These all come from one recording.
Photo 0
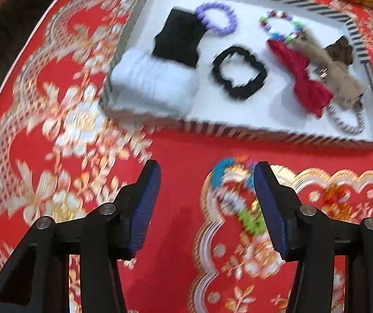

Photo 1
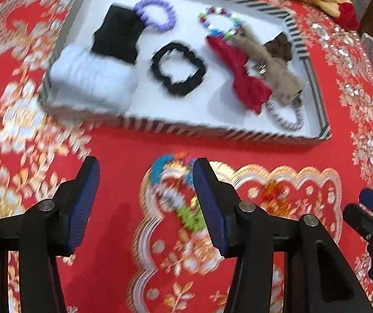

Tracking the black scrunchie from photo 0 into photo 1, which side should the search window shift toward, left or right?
left
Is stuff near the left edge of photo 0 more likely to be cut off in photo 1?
yes
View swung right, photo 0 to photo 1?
yes
